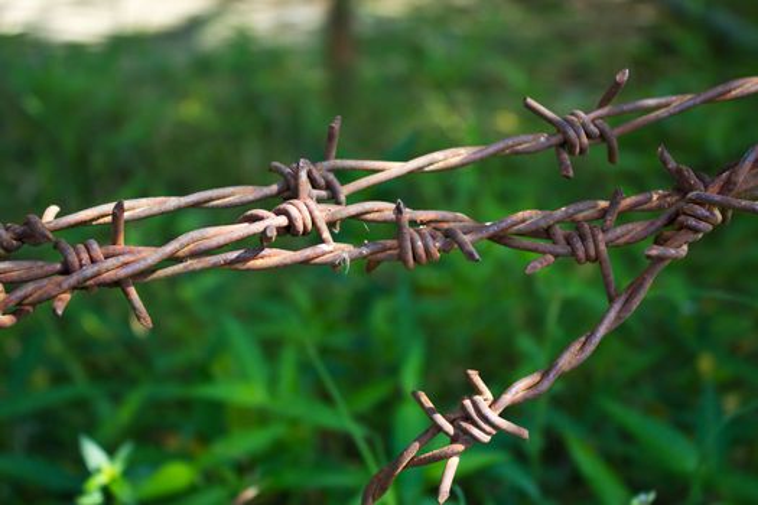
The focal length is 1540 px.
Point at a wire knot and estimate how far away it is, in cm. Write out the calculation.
Position in the image: (581, 127)
Endpoints: (556, 146), (628, 77)
Span in pixels = sqrt((628 - 556)**2 + (146 - 77)**2) = 100 px
True span ~ 3.4 cm
Distance from the camera = focal length * true span / span in pixels = 1540 * 3.4 / 100 = 52.4 cm
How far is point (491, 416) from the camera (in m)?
0.476
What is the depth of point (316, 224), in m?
0.482
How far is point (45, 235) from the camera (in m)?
0.472
